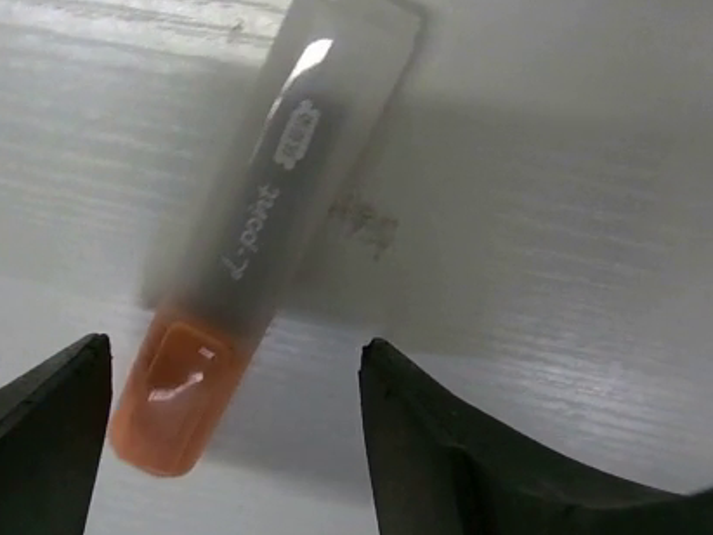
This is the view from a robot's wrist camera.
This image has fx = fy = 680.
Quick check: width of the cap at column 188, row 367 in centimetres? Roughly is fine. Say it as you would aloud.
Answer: Two centimetres.
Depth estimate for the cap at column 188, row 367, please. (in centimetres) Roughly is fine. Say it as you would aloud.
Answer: Fifteen centimetres.
